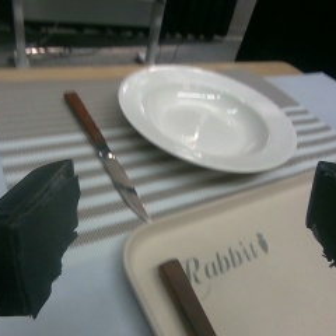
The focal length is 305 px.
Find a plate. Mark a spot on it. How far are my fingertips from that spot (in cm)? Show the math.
Where the fingertips would meet: at (191, 188), depth ≈ 11.4 cm
Plate: at (207, 116), depth ≈ 39.9 cm
Ahead = object depth − fingertip depth = 39.9 − 11.4 = 28.5 cm
Right of the fingertips ≈ 4.6 cm
Down from the fingertips ≈ -7.5 cm
Total distance = √(ahead² + right² + down²) = √(28.5² + 4.6² + (-7.5)²) = 29.8 cm
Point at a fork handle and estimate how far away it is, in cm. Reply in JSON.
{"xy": [186, 297], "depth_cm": 20.6}
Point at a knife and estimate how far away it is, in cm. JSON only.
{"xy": [107, 153], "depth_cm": 30.7}
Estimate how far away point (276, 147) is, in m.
0.338
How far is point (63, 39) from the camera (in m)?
1.985
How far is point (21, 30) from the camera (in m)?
1.495
